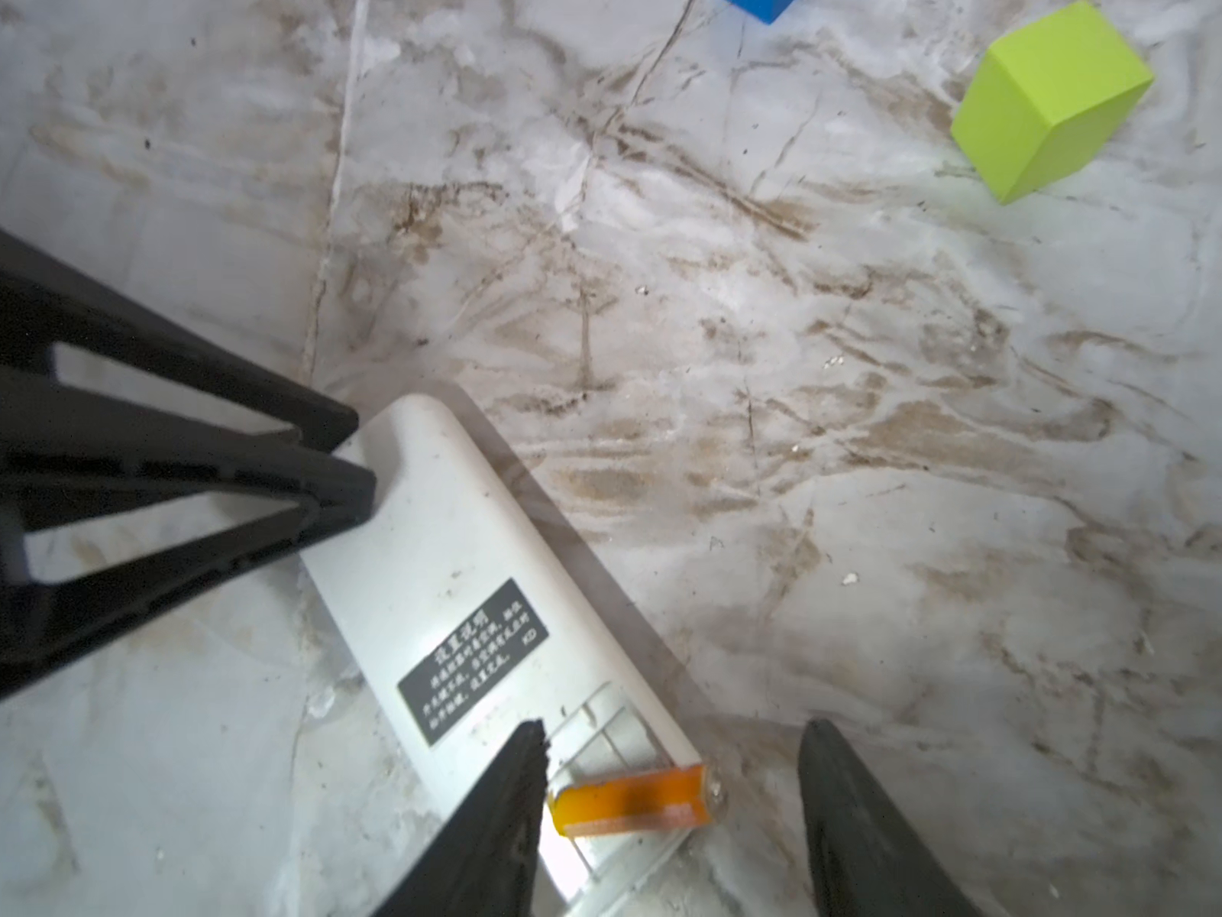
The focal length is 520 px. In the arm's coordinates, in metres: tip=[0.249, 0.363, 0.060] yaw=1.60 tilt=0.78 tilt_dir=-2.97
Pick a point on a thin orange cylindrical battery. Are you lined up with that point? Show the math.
Thin orange cylindrical battery: pixel (657, 800)
Spot straight below the gripper: (690, 712)
Gap right in the image ~ -0.004 m
Gap up in the image ~ -0.012 m
Image right, in the arm's axes = (cos(yaw), sin(yaw)) = (cos(1.60), sin(1.60)) = (-0.029, 1.000)
Image up, in the arm's axes = (-sin(yaw), cos(yaw)) = (-1.000, -0.029)
Move = gap right * image right + gap up * image up = -0.004 * (-0.029, 1.000) + (-0.012) * (-1.000, -0.029) = (0.012, -0.004) m
New position = tip + move = (0.249, 0.363) + (0.012, -0.004) = (0.261, 0.359) m
Distance to move = sqrt(0.012**2 + (-0.004)**2) = 0.013 m
Lined up (within 0.02 m)? 0.013 < 0.02, so yes
